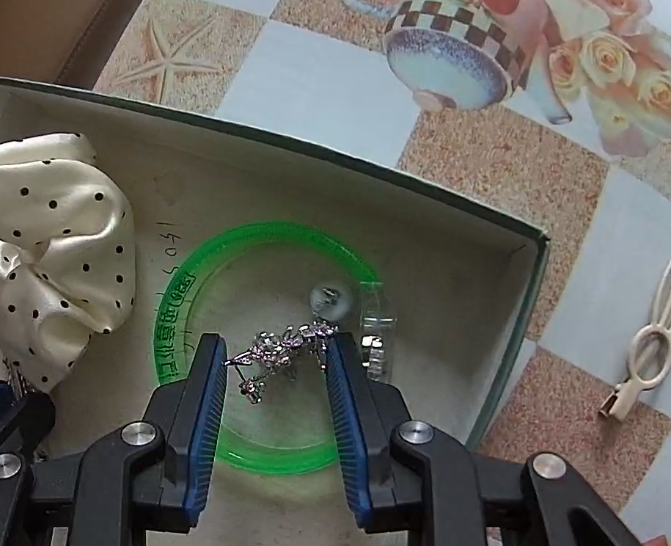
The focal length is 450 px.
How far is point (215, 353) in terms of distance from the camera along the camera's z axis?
109 mm

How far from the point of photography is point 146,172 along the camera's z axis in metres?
0.150

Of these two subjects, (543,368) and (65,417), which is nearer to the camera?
(543,368)

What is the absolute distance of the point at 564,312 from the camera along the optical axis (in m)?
0.131

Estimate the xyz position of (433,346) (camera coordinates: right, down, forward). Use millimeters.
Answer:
(30, 22, 134)

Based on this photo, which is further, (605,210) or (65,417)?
(65,417)

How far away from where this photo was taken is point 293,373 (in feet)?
0.460

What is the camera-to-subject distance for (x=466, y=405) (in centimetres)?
12.5

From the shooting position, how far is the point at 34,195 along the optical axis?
10.6cm

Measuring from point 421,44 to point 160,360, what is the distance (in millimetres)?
140

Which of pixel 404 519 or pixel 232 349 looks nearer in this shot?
pixel 404 519

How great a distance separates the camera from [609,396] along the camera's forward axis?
0.127 meters

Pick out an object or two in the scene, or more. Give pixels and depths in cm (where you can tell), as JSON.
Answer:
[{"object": "small round silver bead", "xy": [329, 300], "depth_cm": 13.3}, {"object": "patterned tablecloth", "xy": [542, 174], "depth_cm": 13.3}, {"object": "clear clip", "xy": [378, 321]}, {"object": "cream rabbit-shaped clip", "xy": [652, 350], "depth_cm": 12.3}, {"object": "green bangle", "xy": [264, 240]}]

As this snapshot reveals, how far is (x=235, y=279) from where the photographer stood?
14.1cm

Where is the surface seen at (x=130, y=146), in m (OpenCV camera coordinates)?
(-0.075, -0.047, 0.150)

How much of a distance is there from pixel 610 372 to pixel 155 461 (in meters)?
0.135

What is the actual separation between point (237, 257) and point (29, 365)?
0.287 feet

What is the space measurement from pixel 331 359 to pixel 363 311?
2.1 centimetres
